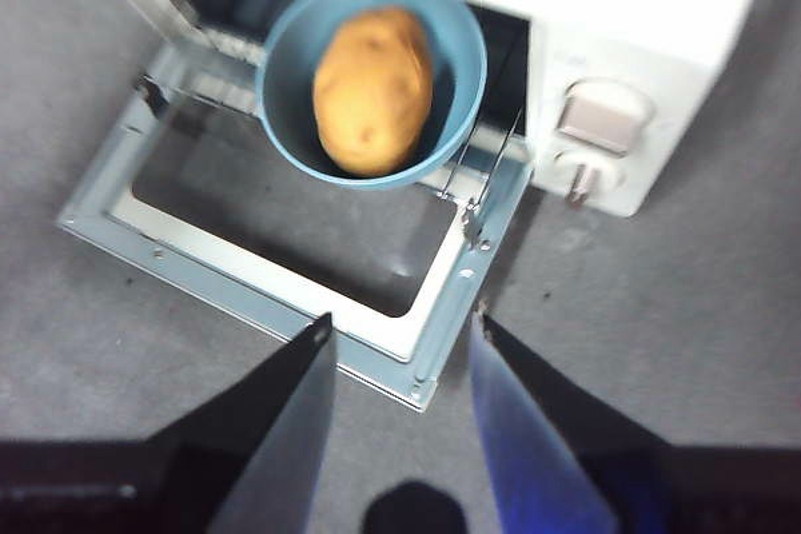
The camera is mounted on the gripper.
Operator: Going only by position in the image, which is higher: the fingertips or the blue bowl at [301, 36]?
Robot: the blue bowl at [301, 36]
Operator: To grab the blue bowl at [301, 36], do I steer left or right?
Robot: left
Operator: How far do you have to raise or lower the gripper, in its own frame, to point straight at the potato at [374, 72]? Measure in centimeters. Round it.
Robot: up by 3
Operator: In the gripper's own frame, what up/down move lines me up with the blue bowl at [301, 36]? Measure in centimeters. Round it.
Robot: up by 4
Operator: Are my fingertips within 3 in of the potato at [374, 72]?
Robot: no
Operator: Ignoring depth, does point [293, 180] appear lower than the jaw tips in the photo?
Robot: no
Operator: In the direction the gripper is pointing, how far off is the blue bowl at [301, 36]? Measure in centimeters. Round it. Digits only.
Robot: 23
